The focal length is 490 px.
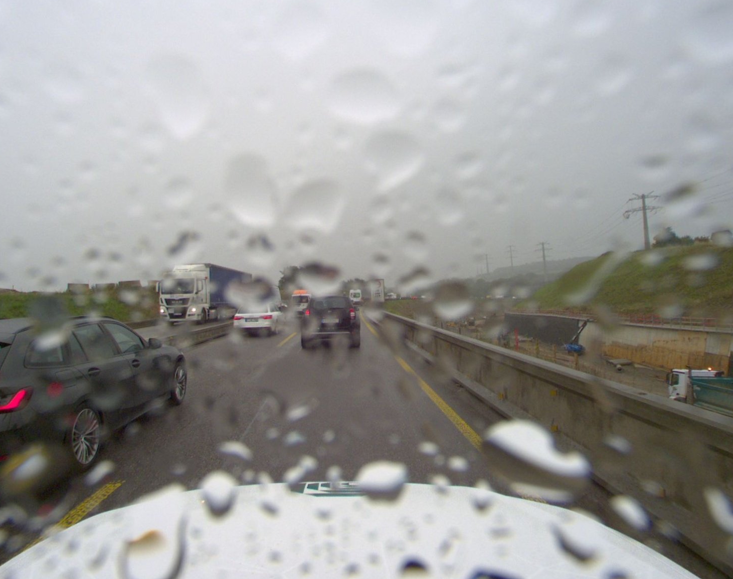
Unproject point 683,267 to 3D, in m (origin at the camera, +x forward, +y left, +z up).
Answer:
(79.96, -47.98, 3.38)

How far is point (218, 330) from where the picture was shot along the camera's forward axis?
1891cm

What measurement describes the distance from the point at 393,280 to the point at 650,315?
129ft

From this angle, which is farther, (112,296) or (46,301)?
(112,296)

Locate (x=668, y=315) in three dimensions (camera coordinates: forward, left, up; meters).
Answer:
(60.40, -34.68, -3.02)

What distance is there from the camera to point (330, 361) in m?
14.0

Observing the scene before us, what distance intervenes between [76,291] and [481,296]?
4790 centimetres

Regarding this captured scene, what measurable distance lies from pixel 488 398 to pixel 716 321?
61562 millimetres

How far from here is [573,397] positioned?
4525 mm

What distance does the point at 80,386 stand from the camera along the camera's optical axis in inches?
168

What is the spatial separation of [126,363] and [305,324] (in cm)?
877

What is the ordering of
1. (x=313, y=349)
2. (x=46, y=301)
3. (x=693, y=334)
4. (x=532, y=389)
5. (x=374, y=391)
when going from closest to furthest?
(x=532, y=389), (x=374, y=391), (x=313, y=349), (x=46, y=301), (x=693, y=334)

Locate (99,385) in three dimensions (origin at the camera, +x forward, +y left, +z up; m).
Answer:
(4.53, 2.63, -0.93)

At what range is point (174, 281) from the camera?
30846mm

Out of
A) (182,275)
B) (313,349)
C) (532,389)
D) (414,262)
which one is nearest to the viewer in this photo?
(532,389)

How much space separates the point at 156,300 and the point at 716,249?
7897cm

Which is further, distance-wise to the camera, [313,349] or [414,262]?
[414,262]

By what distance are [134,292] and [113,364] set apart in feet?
170

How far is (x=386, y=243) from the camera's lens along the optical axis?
43009 millimetres

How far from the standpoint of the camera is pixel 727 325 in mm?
54573

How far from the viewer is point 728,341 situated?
50.8 meters

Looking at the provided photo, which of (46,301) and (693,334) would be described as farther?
(693,334)

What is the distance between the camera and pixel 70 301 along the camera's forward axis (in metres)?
36.8
